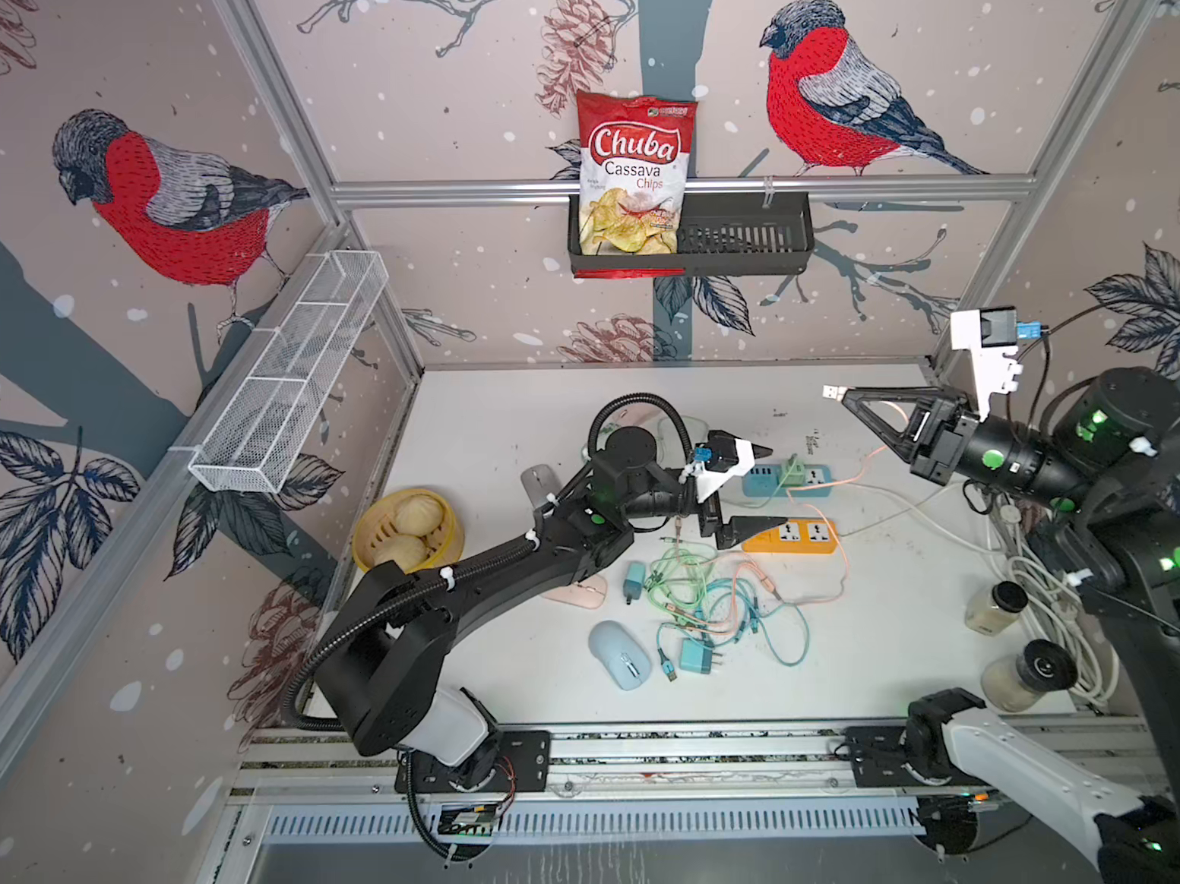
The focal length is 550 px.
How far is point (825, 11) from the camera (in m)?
0.790
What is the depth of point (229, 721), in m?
0.734
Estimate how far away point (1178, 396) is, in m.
0.378
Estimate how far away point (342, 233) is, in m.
0.971
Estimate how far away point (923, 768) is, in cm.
68.0
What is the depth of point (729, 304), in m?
1.177
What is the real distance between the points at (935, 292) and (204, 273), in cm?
124.6
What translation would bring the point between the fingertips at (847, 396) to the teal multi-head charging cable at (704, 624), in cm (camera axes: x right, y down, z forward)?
-9.8, 34.3, 34.2
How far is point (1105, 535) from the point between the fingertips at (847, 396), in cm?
21.1
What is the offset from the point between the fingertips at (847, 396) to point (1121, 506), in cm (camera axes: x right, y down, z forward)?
16.6, 8.4, -10.3
